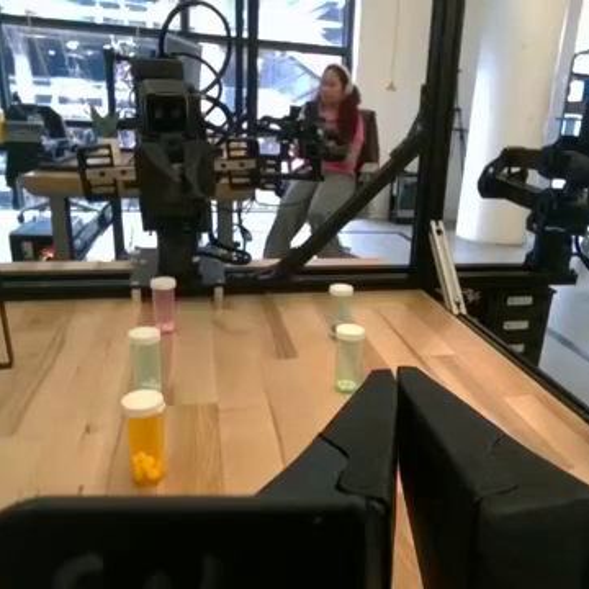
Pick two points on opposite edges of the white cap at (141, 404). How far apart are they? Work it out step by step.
Actual size ≈ 2.7 cm
Edges: (121, 404), (164, 404)
Size in the image = 164 − 121 = 43 px
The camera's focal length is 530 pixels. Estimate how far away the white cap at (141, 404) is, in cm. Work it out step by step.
Distance = focal length × actual size ÷ size in the image = 530 × 2.7 ÷ 43 = 33.3 cm
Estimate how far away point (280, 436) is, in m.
0.430
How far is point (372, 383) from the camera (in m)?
0.099
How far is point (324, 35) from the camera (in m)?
4.322
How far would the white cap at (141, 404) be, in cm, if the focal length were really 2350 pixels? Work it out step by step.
Distance = focal length × actual size ÷ size in the image = 2350 × 2.7 ÷ 43 = 147.6 cm
